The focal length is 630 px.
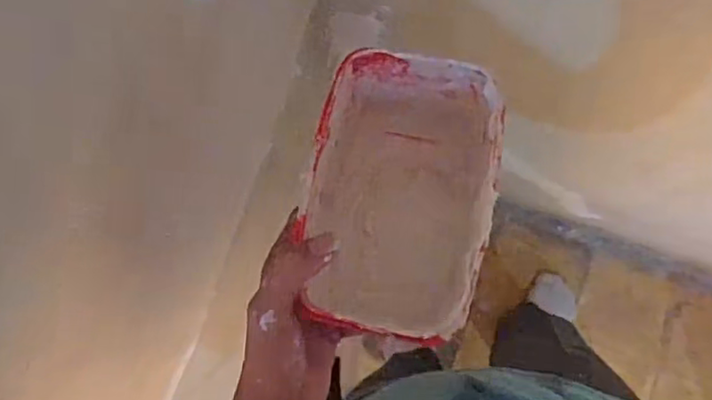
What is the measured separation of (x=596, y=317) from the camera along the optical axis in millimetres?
1427

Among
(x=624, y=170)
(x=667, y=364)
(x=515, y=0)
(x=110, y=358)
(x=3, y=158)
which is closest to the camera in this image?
(x=3, y=158)

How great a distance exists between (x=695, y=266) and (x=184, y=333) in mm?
1166

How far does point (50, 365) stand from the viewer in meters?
0.369

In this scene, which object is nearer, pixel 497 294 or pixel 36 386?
pixel 36 386

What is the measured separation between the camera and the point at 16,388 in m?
0.343

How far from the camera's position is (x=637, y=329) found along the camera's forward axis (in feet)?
4.660

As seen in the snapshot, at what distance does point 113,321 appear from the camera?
0.428 m

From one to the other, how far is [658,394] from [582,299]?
0.852ft

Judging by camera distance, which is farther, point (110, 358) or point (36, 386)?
point (110, 358)

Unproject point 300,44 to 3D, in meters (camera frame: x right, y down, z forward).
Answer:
(-0.055, -0.154, 0.627)

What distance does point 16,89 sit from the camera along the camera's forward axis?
29.7cm

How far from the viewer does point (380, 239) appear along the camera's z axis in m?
0.420

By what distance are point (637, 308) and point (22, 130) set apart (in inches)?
54.59

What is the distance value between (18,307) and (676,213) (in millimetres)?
1323

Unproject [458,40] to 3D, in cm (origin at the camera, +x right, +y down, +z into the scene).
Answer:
(10.2, -15.9, 63.4)

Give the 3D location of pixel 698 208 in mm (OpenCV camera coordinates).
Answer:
(705, 17, 1329)

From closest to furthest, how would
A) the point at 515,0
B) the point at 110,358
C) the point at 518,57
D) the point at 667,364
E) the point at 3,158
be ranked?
the point at 3,158
the point at 110,358
the point at 515,0
the point at 518,57
the point at 667,364

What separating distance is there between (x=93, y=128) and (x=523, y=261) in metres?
1.185

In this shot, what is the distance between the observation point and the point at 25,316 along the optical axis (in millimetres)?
331

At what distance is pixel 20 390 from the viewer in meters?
0.347

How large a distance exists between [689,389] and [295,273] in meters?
1.335

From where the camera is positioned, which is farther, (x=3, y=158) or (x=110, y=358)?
(x=110, y=358)
